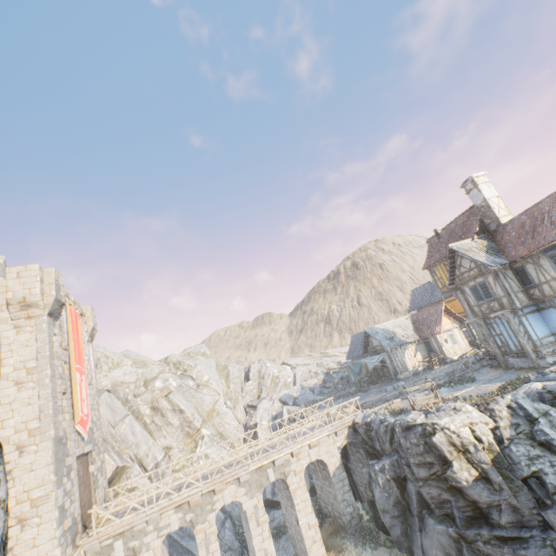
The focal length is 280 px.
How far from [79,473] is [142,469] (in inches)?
380

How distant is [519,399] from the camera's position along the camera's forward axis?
13.8 meters

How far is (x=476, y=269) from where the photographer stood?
21219mm

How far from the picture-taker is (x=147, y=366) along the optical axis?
36.4 m

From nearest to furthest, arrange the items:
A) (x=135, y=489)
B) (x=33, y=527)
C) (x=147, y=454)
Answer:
(x=33, y=527) < (x=135, y=489) < (x=147, y=454)

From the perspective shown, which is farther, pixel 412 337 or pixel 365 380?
pixel 365 380

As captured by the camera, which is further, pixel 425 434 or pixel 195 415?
pixel 195 415

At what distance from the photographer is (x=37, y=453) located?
1341 centimetres

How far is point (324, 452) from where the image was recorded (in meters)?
19.6

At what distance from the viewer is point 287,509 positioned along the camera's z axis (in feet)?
64.6

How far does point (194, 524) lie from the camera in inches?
631

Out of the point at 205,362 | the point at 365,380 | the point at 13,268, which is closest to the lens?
the point at 13,268

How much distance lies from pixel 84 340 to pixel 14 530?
1190 centimetres

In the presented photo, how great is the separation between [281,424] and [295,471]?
15831 mm

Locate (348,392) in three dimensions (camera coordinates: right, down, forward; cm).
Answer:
(835, 1347, 3278)

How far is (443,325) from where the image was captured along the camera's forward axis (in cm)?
3272

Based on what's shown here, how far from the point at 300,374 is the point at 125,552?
31.4 metres

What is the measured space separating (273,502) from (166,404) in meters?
15.2

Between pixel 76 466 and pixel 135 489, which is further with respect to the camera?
pixel 135 489

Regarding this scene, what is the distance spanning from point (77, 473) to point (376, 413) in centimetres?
1899

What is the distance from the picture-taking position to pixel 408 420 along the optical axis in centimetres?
1572

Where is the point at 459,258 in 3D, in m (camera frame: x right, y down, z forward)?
(14.68, -1.58, 22.53)

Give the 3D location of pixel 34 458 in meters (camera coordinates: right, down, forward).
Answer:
(-11.67, 8.63, 13.31)
